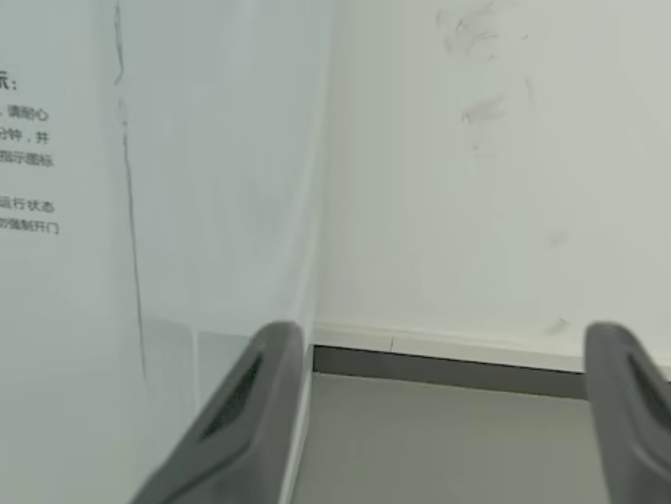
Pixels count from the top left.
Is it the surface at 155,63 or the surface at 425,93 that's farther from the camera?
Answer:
the surface at 425,93
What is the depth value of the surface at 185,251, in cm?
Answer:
29.0 centimetres
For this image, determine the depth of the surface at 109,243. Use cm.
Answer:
22.9 centimetres
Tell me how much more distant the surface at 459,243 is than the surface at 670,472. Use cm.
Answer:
82.7 centimetres
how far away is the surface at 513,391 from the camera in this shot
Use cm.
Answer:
95.5 centimetres
